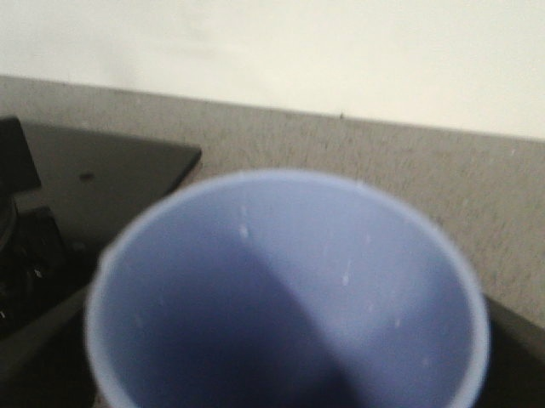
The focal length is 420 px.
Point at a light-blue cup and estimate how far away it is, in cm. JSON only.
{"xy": [267, 288], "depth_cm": 13.1}
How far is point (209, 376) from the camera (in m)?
0.126
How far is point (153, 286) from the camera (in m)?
0.107
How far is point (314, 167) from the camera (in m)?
0.336
